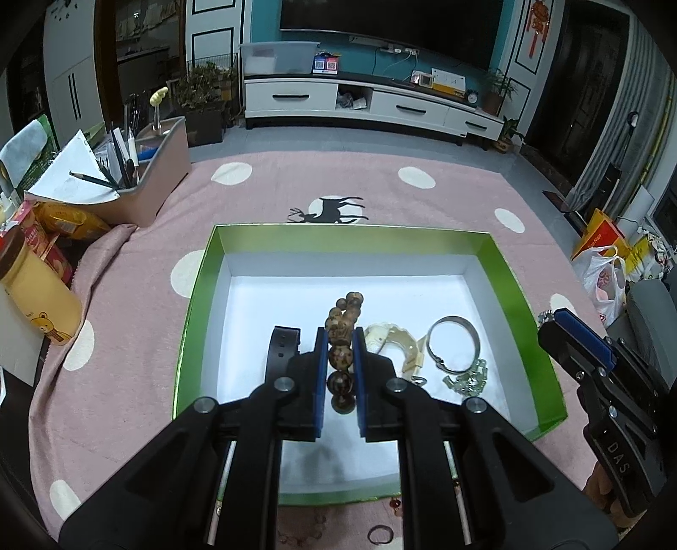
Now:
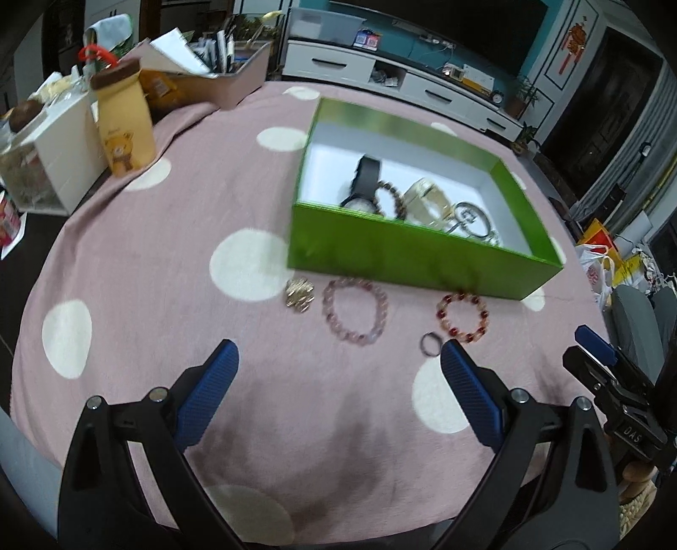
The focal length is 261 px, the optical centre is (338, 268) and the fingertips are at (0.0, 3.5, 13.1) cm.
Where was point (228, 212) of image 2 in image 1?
[151, 410]
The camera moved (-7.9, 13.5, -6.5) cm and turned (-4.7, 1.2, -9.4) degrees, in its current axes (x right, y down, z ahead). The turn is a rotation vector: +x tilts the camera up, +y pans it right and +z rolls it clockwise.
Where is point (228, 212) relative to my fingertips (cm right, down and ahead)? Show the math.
Match in image 1: (151, 410)
Lens distortion: too large to triangulate
Depth: about 22.8 cm
Right of the camera: about -10.5 cm
Down from the camera: about -5.3 cm
Offset = (right, down, depth) - fingertips = (-10.5, -5.3, 22.8) - (0.0, 3.5, 13.1) = (-10.5, -8.8, 9.7) cm
If I closed now, would that point be between the fingertips? no
